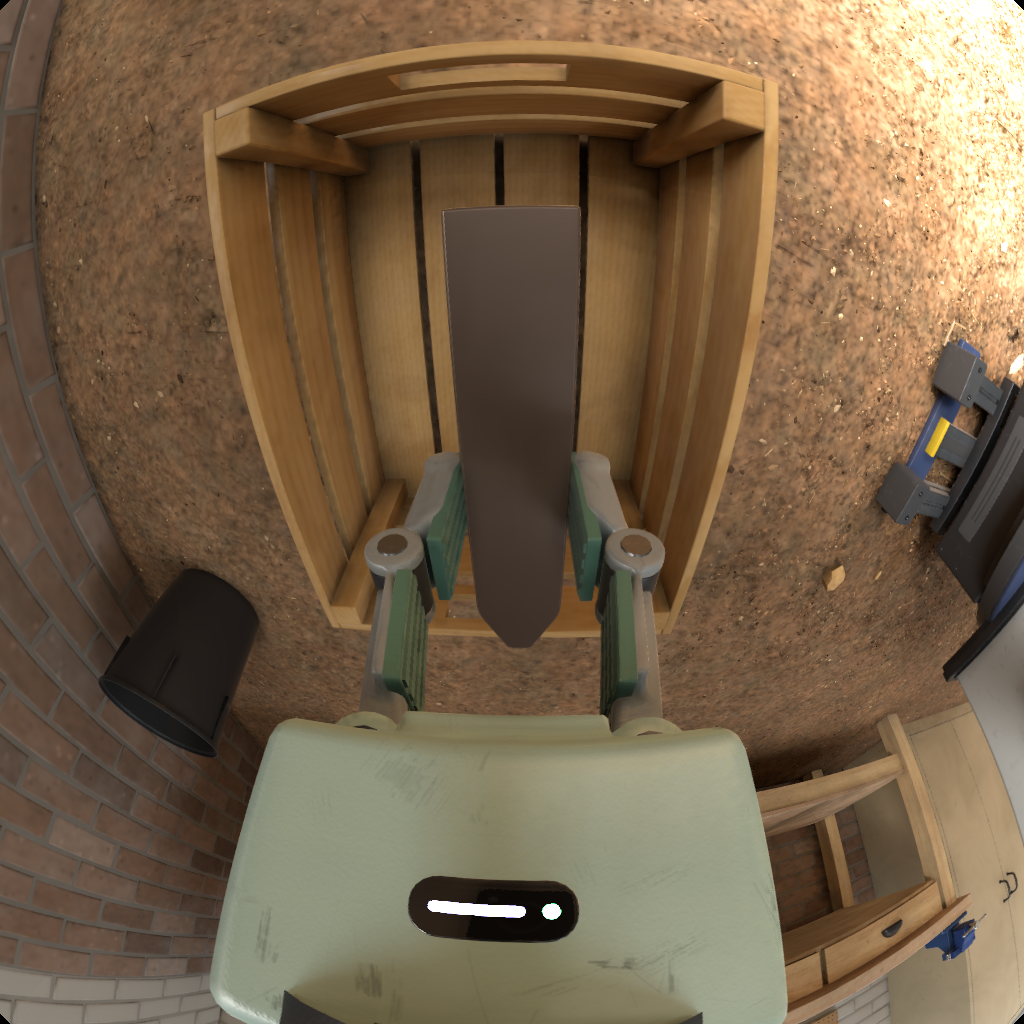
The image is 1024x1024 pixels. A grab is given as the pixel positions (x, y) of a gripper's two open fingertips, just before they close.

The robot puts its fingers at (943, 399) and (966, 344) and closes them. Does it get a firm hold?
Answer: Yes

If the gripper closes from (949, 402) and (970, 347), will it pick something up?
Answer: Yes

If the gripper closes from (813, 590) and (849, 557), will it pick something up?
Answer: Yes

